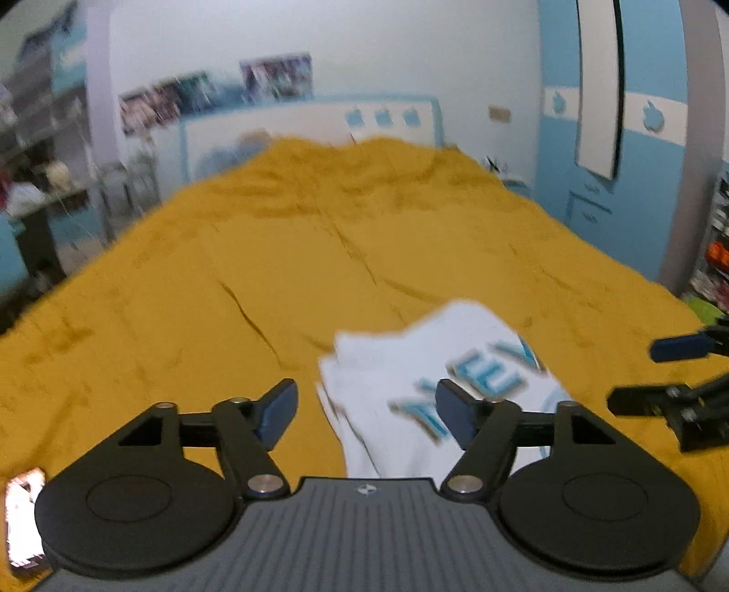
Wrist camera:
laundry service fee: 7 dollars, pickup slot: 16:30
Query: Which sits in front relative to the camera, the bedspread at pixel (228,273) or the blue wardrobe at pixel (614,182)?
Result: the bedspread
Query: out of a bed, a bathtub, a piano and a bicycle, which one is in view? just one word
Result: bed
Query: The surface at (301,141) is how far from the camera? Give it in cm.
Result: 149 centimeters
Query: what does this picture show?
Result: a bedroom with a big yellow-covered surface, a crumpled white cloth on top, blue and white furniture behind, and black gripper parts in the foreground.
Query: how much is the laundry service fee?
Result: 7 dollars
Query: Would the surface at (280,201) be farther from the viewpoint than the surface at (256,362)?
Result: yes
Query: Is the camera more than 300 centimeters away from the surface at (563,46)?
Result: no
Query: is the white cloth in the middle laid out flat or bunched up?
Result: it's bunched up in a loose heap.
